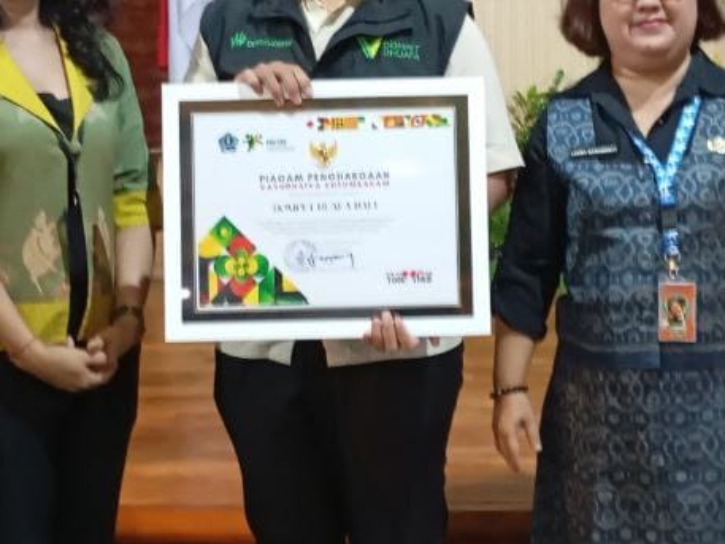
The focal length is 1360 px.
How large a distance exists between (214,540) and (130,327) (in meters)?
0.89

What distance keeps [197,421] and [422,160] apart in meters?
1.70

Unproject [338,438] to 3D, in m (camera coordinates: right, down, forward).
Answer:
(-0.04, 0.25, 2.04)

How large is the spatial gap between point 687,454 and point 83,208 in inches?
36.8

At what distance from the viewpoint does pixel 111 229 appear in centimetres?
198

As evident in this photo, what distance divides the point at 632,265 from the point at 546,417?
1.08ft

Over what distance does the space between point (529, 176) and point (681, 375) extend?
366 millimetres

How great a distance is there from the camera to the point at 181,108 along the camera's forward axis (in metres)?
1.91

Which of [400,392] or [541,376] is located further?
[541,376]

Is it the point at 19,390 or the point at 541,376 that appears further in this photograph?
the point at 541,376

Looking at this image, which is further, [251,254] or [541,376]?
[541,376]

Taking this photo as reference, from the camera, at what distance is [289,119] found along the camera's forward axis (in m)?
1.91

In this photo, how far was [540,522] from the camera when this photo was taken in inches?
84.6

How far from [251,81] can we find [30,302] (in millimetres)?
431

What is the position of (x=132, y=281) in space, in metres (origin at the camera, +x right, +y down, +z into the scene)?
(-0.34, 0.01, 2.00)

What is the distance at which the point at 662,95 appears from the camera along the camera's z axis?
197 centimetres

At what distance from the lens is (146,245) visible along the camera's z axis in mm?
2023

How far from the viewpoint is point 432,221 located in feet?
6.29

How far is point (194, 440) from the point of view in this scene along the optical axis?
326 cm

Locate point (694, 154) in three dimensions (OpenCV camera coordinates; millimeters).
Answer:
(473, -167, 1929)

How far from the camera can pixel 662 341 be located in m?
1.95
